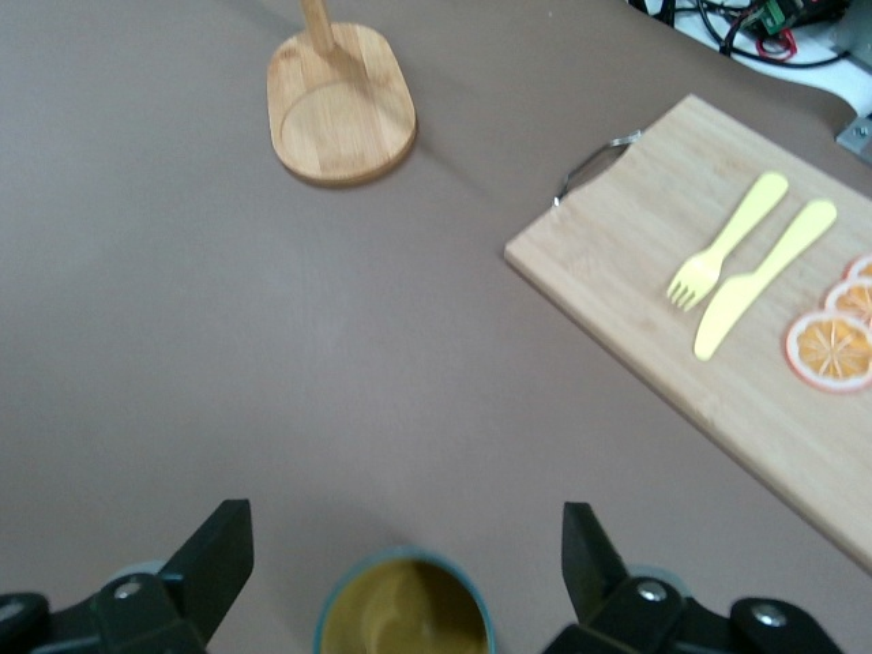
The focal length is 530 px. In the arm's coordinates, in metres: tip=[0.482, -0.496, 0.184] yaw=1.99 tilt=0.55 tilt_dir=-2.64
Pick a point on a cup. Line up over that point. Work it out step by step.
Cup: pixel (403, 602)
Going straight down, the gripper lands at: (435, 557)
Offset right in the picture ≈ -0.019 m
Offset up in the picture ≈ -0.021 m
Picture right, in the arm's axes = (cos(yaw), sin(yaw)) = (cos(1.99), sin(1.99)) = (-0.407, 0.913)
Picture up, in the arm's axes = (-sin(yaw), cos(yaw)) = (-0.913, -0.407)
Move = offset right · picture right + offset up · picture up = -0.019 · (-0.407, 0.913) + (-0.021) · (-0.913, -0.407) = (0.027, -0.009) m
Goal = tip + move = (0.482, -0.496) + (0.027, -0.009) = (0.509, -0.505) m
Distance to move = √(0.027² + (-0.009)²) = 0.028 m
Lined up to begin with (within 0.02 m)? 0.028 ≥ 0.02, so no
